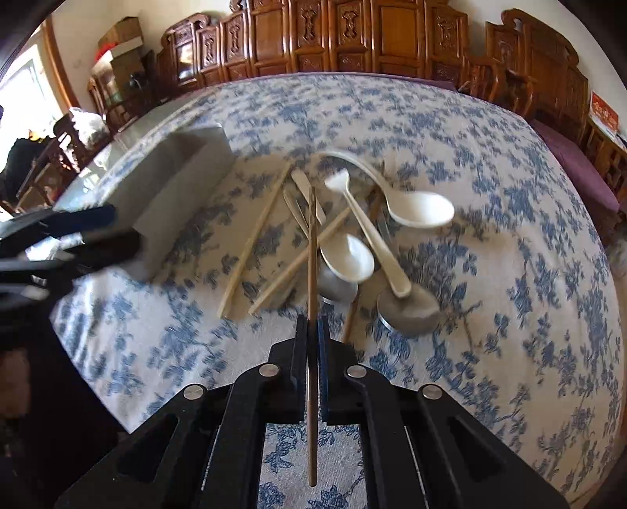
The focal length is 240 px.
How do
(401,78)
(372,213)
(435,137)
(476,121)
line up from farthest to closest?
(401,78) > (476,121) > (435,137) > (372,213)

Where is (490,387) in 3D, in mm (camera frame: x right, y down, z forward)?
(124, 85, 117)

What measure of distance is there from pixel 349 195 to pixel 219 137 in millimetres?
173

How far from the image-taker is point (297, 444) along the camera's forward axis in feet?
0.388

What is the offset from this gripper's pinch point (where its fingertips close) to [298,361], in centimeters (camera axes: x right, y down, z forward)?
(-0.6, 0.0, -4.3)

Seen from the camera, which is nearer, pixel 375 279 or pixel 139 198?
pixel 375 279

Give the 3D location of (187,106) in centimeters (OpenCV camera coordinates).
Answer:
(-38.1, -48.5, 54.9)

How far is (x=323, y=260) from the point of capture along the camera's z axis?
18.0 centimetres

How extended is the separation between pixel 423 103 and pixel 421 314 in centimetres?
44.7

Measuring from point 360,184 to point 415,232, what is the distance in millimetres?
74

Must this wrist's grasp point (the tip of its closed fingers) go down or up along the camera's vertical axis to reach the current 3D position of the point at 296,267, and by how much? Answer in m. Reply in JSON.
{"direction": "up", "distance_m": 0.034}

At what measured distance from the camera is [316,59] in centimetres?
94.0

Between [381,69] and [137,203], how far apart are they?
1232 millimetres

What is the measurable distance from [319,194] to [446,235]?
0.421 ft

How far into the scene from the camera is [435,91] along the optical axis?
0.426 meters

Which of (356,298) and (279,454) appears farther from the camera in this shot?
(356,298)

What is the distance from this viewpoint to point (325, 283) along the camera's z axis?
0.169 meters

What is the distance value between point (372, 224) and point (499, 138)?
358 mm

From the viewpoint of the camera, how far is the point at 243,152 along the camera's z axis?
0.998 feet

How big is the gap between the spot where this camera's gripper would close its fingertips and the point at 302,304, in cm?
4.4

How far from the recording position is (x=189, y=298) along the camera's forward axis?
0.606 ft

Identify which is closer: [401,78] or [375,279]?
[375,279]

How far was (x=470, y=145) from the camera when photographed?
27.2 centimetres

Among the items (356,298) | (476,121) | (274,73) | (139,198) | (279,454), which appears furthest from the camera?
(274,73)

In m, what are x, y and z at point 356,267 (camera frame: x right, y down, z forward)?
(0.030, 0.002, 0.165)

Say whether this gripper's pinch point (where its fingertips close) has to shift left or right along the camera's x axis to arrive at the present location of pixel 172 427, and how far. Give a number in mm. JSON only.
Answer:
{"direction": "left", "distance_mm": 43}

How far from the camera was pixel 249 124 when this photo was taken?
14.29 inches
